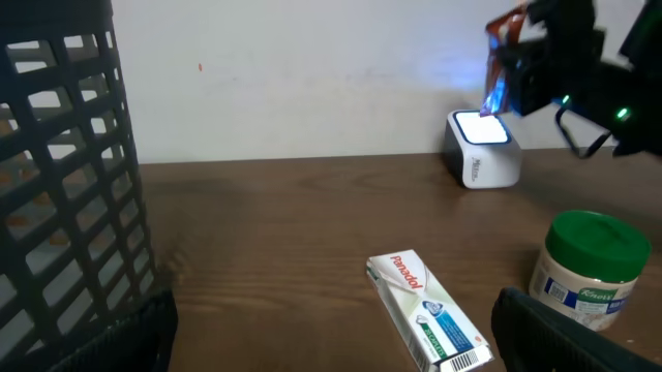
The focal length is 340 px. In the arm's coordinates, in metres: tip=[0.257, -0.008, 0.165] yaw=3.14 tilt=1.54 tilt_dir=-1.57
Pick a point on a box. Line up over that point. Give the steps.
Box: at (447, 344)
Spot straight below the gripper: below the picture
Offset right in the picture ≈ 0.084 m
Offset up in the picture ≈ 0.098 m
Picture right, in the arm's axes = (cos(yaw), sin(yaw)) = (cos(3.14), sin(3.14)) = (-1.000, 0.002)
Picture up, in the arm's axes = (-sin(yaw), cos(yaw)) = (-0.002, -1.000)
Move = offset right × picture right + offset up × picture up = 0.084 × (-1.000, 0.002) + 0.098 × (-0.002, -1.000) = (-0.084, -0.098) m
Target = tip + move = (0.257, -0.008) + (-0.084, -0.098) = (0.173, -0.106) m
Length of the move = √((-0.084)² + (-0.098)²) = 0.129 m
Lined up already (within 0.02 m)? 0.129 ≥ 0.02, so no
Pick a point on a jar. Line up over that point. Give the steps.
Jar: at (596, 249)
Spot straight below the gripper: below the picture
Offset right in the picture ≈ 0.201 m
Offset up in the picture ≈ 0.135 m
Picture right, in the arm's axes = (cos(yaw), sin(yaw)) = (cos(3.14), sin(3.14)) = (-1.000, 0.002)
Picture up, in the arm's axes = (-sin(yaw), cos(yaw)) = (-0.002, -1.000)
Move = offset right × picture right + offset up × picture up = 0.201 × (-1.000, 0.002) + 0.135 × (-0.002, -1.000) = (-0.201, -0.135) m
Target = tip + move = (0.257, -0.008) + (-0.201, -0.135) = (0.056, -0.143) m
Length of the move = √((-0.201)² + (-0.135)²) = 0.242 m
Lined up already (within 0.02 m)? 0.242 ≥ 0.02, so no
